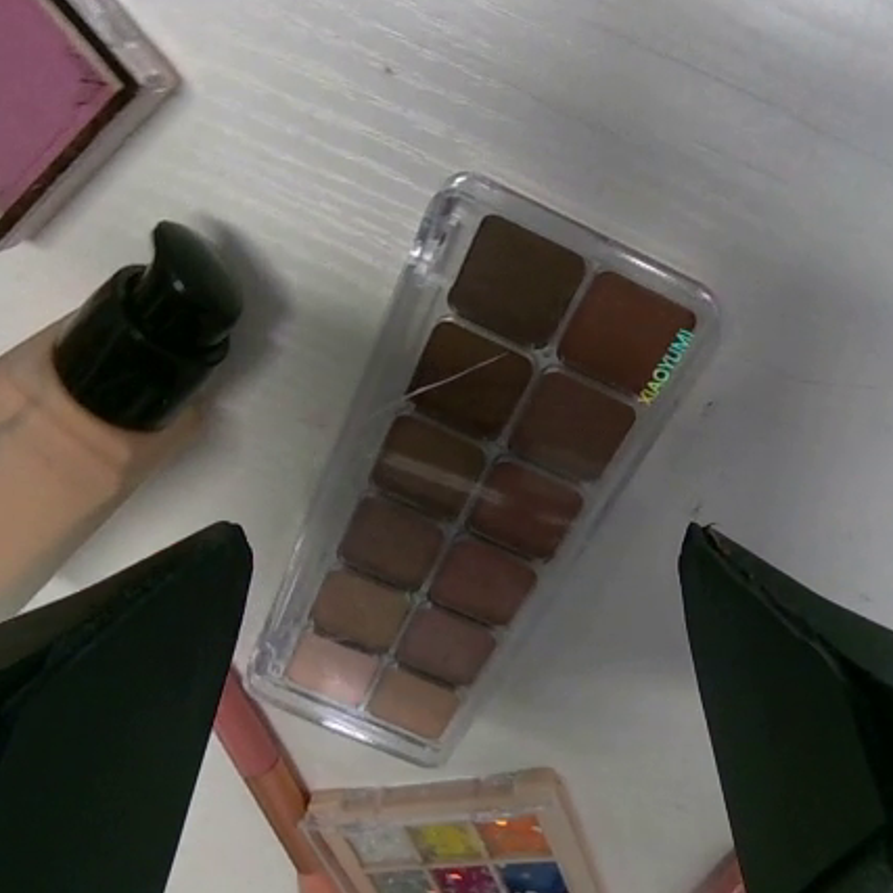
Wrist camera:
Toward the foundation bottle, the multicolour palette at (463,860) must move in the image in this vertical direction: up.
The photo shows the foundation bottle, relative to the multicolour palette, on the left.
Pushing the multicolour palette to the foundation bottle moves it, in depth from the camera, closer
